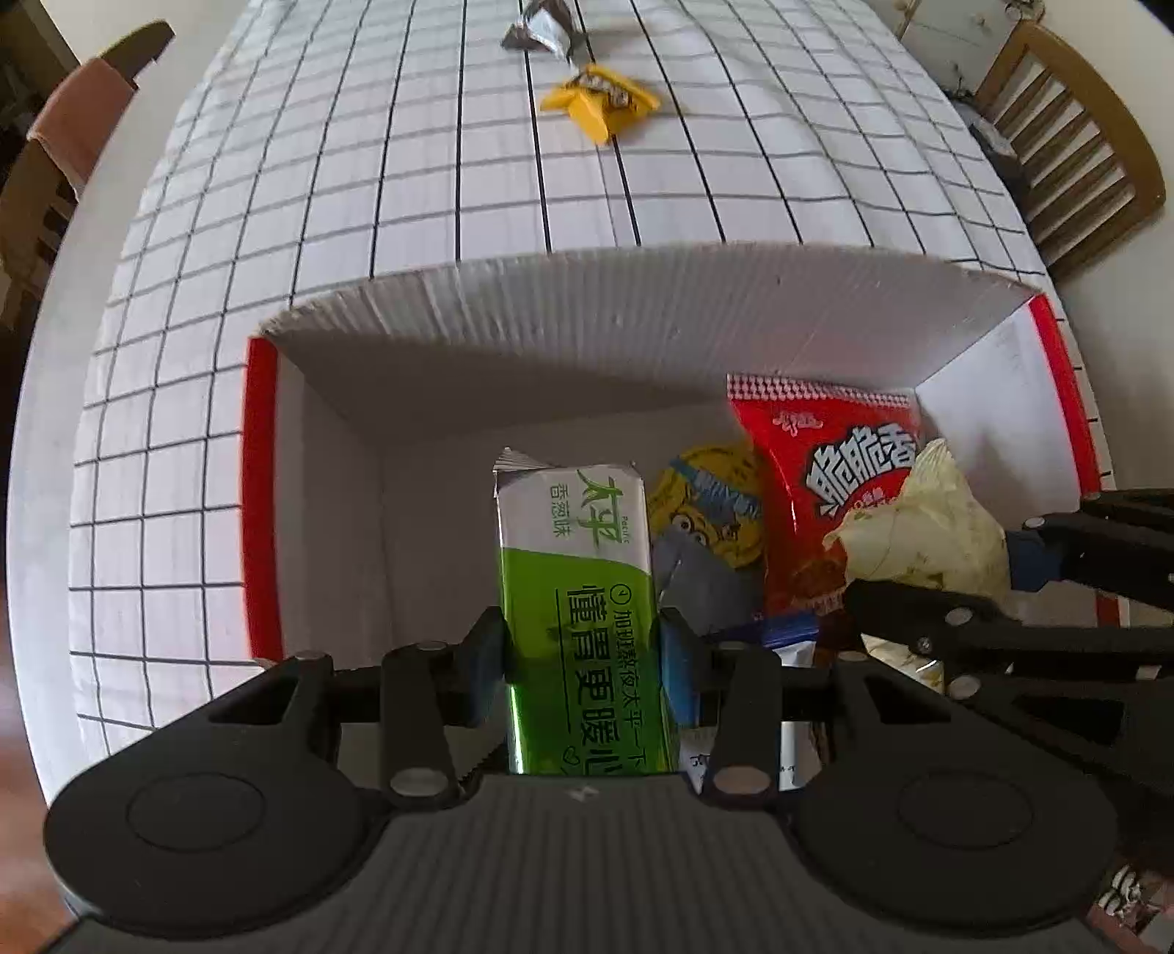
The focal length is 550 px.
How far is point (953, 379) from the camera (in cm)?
21.3
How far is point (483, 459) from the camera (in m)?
0.233
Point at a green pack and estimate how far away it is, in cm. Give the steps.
Pixel: (588, 710)
Edges: (505, 615), (654, 606)
Apparent size = √((654 - 505)² + (615 - 606)²) = 149 px
Physical size ≈ 3.9 cm
Distance from the camera = focal length × physical size / apparent size = 550 × 3.9 / 149 = 14.4 cm
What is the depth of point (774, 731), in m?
0.068
